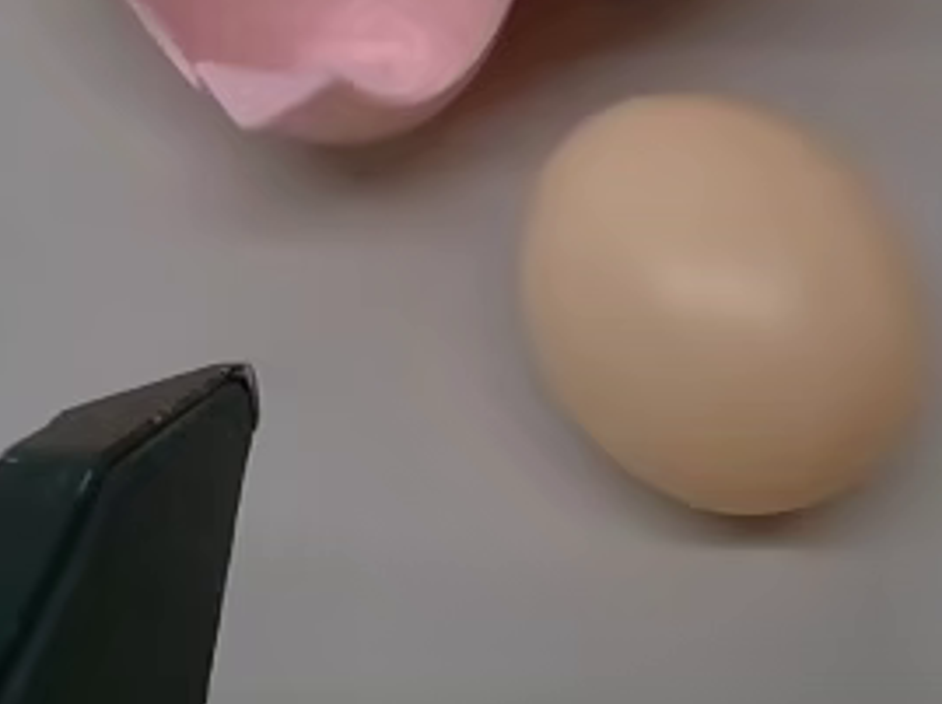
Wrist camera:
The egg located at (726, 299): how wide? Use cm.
4.0
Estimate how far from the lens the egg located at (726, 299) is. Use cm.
13.3
